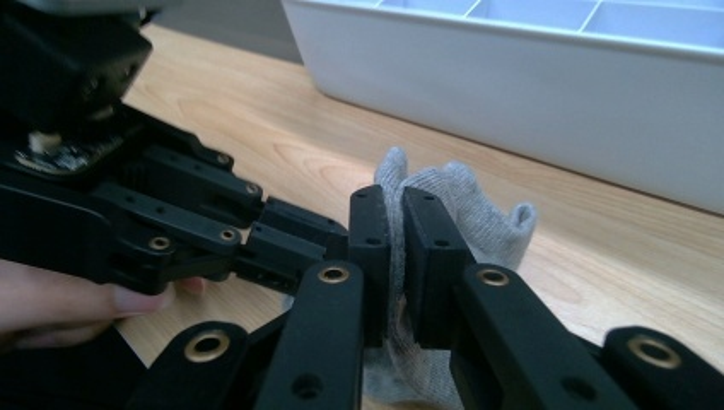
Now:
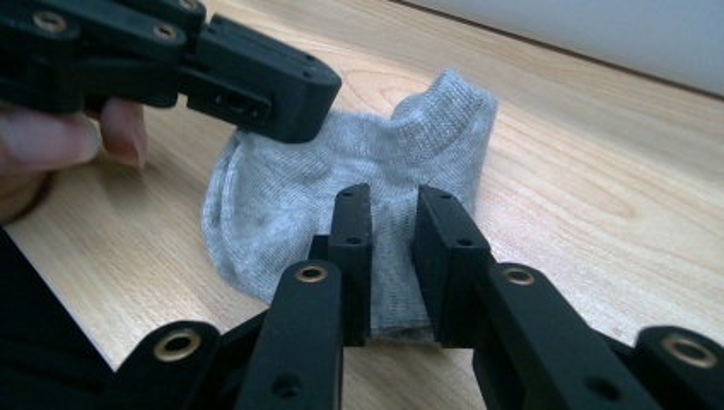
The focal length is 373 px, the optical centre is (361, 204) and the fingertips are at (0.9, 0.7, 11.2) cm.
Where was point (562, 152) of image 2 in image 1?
[528, 250]
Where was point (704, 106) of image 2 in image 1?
[639, 203]
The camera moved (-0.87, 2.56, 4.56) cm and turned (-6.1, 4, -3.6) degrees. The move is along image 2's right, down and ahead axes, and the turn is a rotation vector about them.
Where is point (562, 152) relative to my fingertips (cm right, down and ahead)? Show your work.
Same point in image 1: (528, 250)
Lens distortion: small
With the camera's turn undone = (528, 250) rotated by (6.1, -4, 3.6) degrees = (495, 219)
Parallax in x = 495 - 562 = -67 px
Pixels from centre = 495 - 361 = 134 px
Depth = (focal length * move right - pixels from centre * move ahead) / parallax = (373 * (-0.87) - 134 * 4.56) / (-67) = (-324.51 - 611.04) / (-67) = -935.55 / (-67) = 14.0 cm
Right of the camera = (x - centre x) * depth / focal length = (562 - 361) * 14.0 / 373 = 7.5 cm
Down from the camera = (y - centre y) * depth / focal length = (152 - 204) * 14.0 / 373 = -2.0 cm
From the fingertips = (right, down, depth) - fingertips = (7.5, -2.0, 14.0) - (0.9, 0.7, 11.2) = (6.6, -2.7, 2.8) cm
Is that point where the fingertips would close? no
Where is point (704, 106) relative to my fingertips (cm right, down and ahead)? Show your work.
Same point in image 1: (639, 203)
Lens distortion: small
With the camera's turn undone = (639, 203) rotated by (6.1, -4, 3.6) degrees = (602, 180)
Parallax in x = 602 - 704 = -102 px
Pixels from centre = 602 - 361 = 241 px
Depth = (focal length * move right - pixels from centre * move ahead) / parallax = (373 * (-0.87) - 241 * 4.56) / (-102) = (-324.51 - 1098.96) / (-102) = -1423.47 / (-102) = 14.0 cm
Right of the camera = (x - centre x) * depth / focal length = (704 - 361) * 14.0 / 373 = 12.9 cm
Down from the camera = (y - centre y) * depth / focal length = (106 - 204) * 14.0 / 373 = -3.7 cm
From the fingertips = (right, down, depth) - fingertips = (12.9, -3.7, 14.0) - (0.9, 0.7, 11.2) = (12.0, -4.4, 2.8) cm
Is that point where the fingertips would close? no
